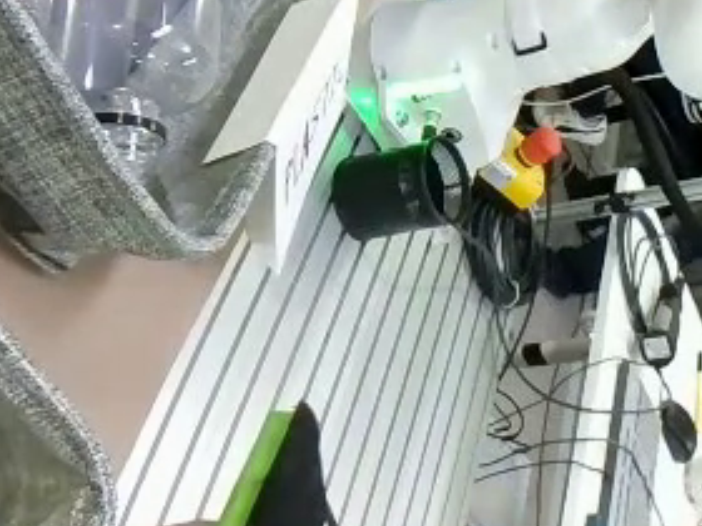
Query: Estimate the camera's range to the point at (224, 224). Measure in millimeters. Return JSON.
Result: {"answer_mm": 364}
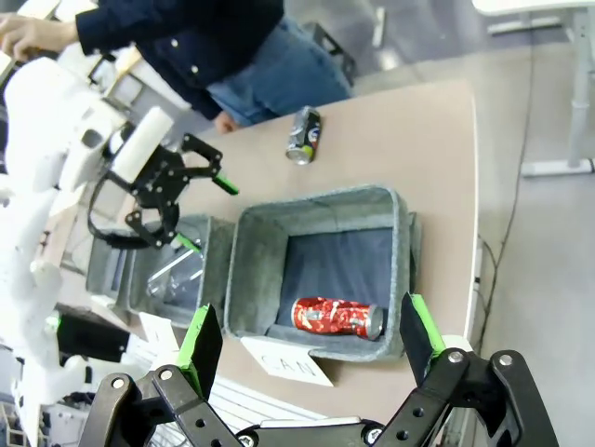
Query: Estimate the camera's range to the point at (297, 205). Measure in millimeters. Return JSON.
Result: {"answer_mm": 519}
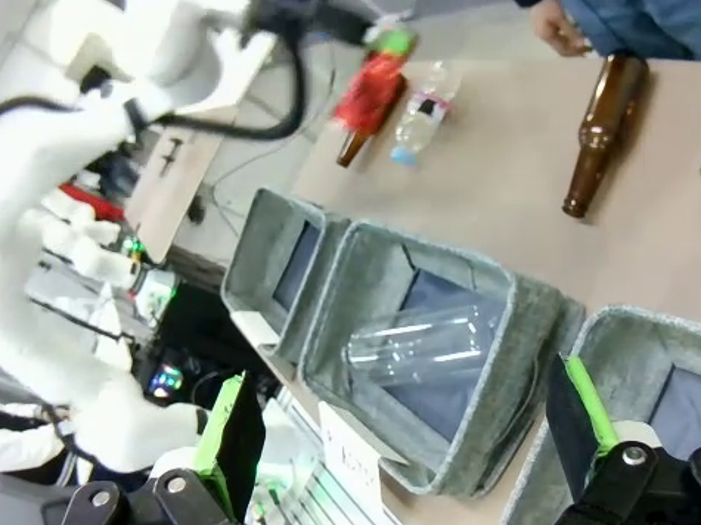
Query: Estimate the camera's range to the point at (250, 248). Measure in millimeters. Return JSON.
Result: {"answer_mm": 958}
